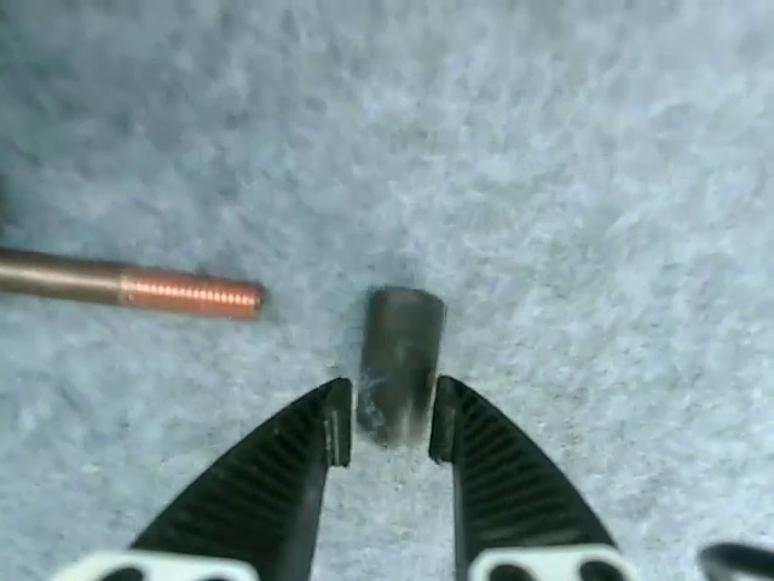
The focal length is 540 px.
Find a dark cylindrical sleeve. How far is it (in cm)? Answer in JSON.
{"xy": [400, 363], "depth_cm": 12.2}
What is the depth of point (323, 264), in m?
0.127
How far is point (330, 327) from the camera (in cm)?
13.6
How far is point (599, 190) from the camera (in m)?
0.119
